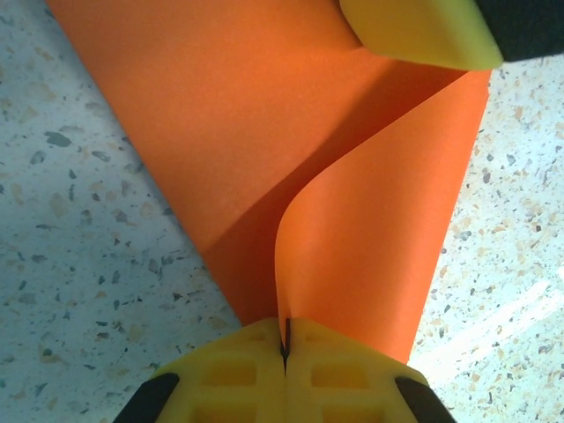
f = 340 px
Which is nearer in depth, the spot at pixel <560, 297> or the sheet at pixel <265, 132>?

The sheet at pixel <265, 132>.

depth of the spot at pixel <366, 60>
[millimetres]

87 mm.

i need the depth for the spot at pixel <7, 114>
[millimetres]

73 mm.

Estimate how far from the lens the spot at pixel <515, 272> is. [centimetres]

11.1 cm.

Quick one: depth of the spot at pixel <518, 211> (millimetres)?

107 mm.

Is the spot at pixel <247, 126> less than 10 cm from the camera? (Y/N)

Y.

